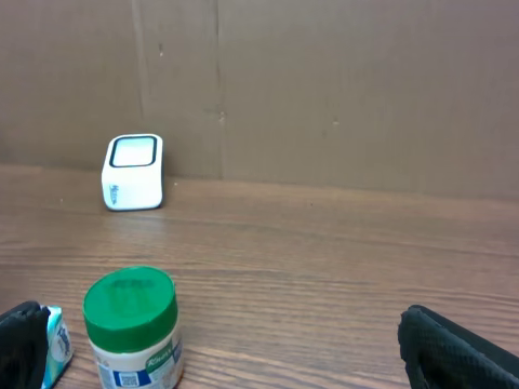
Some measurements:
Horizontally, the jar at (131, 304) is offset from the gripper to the left.
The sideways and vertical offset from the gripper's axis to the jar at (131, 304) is 7 centimeters left and 10 centimeters down.
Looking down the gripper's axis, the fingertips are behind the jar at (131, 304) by 12 centimeters.
